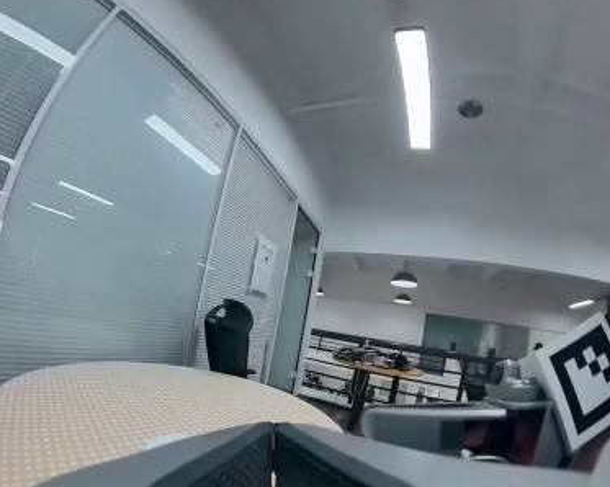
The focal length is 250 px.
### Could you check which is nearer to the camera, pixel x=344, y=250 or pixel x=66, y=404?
Between pixel x=344, y=250 and pixel x=66, y=404, the lens is nearest to pixel x=66, y=404.

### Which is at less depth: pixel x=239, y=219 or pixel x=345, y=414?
Between pixel x=239, y=219 and pixel x=345, y=414, the one that comes first in depth is pixel x=239, y=219.

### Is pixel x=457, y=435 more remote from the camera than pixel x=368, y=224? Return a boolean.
false

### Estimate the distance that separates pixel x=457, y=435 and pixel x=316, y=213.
The segment joining pixel x=457, y=435 and pixel x=316, y=213 has a length of 3.15m.

